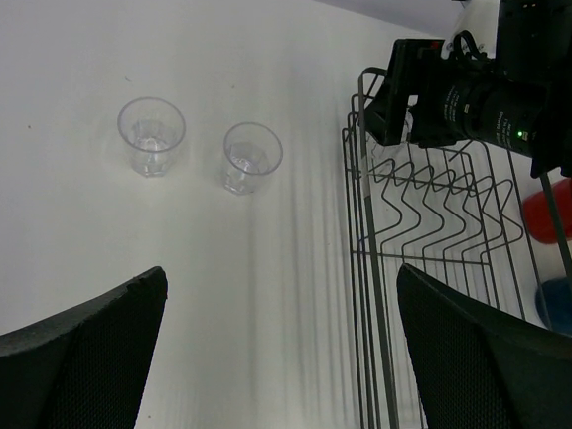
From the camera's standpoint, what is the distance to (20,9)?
1.492ft

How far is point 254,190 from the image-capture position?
0.454 meters

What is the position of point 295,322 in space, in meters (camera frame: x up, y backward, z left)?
(-0.117, -0.421, -0.010)

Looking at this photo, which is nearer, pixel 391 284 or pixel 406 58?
pixel 406 58

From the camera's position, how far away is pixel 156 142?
44.4cm

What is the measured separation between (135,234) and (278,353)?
0.193 m

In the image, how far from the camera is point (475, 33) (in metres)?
0.343

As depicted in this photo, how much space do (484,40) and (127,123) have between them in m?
0.347

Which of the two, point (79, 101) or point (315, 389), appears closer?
point (315, 389)

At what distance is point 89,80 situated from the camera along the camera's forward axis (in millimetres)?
449

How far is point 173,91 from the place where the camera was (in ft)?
1.572

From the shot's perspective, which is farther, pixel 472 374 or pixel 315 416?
pixel 315 416

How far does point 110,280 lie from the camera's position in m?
0.378

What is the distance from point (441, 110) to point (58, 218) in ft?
1.258

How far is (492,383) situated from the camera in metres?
0.080

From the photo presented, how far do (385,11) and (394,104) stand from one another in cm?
37.6

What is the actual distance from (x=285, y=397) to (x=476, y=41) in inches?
15.00

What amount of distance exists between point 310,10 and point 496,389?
2.107 feet

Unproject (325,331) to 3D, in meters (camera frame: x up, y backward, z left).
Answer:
(-0.130, -0.429, -0.043)

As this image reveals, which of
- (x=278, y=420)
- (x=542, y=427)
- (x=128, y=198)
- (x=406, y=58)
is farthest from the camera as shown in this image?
(x=128, y=198)

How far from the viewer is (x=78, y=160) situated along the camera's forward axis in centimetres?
41.1

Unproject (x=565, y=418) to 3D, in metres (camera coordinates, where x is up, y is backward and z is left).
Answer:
(-0.032, -0.060, -0.044)

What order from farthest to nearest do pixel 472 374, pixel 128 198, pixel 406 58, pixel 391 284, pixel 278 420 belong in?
pixel 391 284
pixel 128 198
pixel 278 420
pixel 406 58
pixel 472 374
